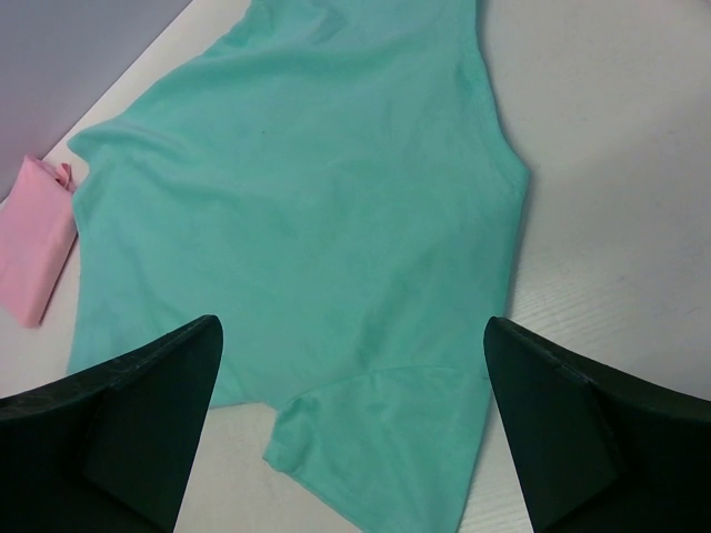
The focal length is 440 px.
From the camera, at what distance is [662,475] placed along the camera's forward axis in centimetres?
6.1

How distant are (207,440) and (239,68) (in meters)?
0.385

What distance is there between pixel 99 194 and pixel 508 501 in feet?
1.998

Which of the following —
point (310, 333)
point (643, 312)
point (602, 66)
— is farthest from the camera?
point (310, 333)

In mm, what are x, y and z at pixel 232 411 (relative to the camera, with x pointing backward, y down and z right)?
(-400, 134, -111)

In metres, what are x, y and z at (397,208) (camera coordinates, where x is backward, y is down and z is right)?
(-0.344, -0.045, 0.034)

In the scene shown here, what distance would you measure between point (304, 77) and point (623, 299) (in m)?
0.331

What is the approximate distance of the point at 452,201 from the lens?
32.0 centimetres

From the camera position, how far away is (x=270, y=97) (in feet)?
1.449

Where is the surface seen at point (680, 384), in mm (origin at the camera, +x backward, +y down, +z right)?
(-233, 65, 176)

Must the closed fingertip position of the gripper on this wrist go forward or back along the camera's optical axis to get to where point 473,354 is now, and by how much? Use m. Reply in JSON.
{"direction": "forward", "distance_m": 0.143}

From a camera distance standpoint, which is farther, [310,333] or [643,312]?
[310,333]

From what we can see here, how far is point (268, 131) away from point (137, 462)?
38.6 centimetres

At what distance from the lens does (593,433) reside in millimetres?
79

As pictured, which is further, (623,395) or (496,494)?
(496,494)

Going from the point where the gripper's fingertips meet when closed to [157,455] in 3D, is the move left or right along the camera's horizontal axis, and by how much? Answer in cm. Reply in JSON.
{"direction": "left", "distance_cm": 4.3}

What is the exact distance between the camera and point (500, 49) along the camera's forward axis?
12.69 inches

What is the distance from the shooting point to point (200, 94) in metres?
0.509

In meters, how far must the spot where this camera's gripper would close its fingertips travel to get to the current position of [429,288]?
0.179

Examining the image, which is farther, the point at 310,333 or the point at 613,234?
the point at 310,333

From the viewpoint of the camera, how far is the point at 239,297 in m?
0.418

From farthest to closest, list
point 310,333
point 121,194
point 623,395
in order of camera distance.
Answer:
point 121,194, point 310,333, point 623,395

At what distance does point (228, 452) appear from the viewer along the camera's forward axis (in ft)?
1.294

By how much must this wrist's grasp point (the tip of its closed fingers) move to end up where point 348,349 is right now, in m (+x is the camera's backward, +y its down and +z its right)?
(-0.196, 0.048, -0.001)

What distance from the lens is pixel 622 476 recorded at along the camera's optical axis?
0.231ft

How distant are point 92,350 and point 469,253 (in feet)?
1.590

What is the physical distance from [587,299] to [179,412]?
0.241m
